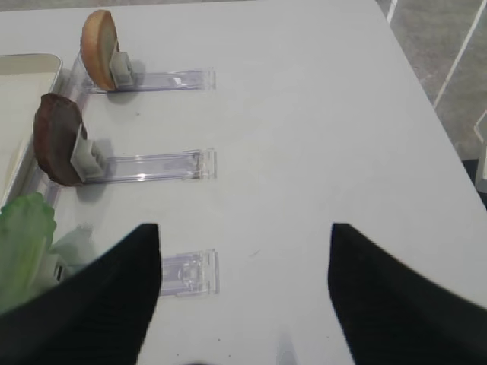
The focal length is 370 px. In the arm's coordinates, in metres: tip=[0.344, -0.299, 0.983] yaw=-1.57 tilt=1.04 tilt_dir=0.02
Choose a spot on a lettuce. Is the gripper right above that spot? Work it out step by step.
Lettuce: pixel (27, 240)
Going straight down, the gripper lands: below the picture
Offset right in the picture ≈ -0.170 m
Offset up in the picture ≈ 0.078 m
Picture right, in the arm's axes = (cos(yaw), sin(yaw)) = (cos(-1.57), sin(-1.57)) = (0.001, -1.000)
Picture up, in the arm's axes = (-sin(yaw), cos(yaw)) = (1.000, 0.001)
Move = offset right × picture right + offset up × picture up = -0.170 × (0.001, -1.000) + 0.078 × (1.000, 0.001) = (0.078, 0.170) m
Goal = tip + move = (0.344, -0.299) + (0.078, 0.170) = (0.422, -0.129) m
Length of the move = √(0.078² + 0.170²) = 0.187 m
Lined up (within 0.02 m)? 0.187 ≥ 0.02, so no
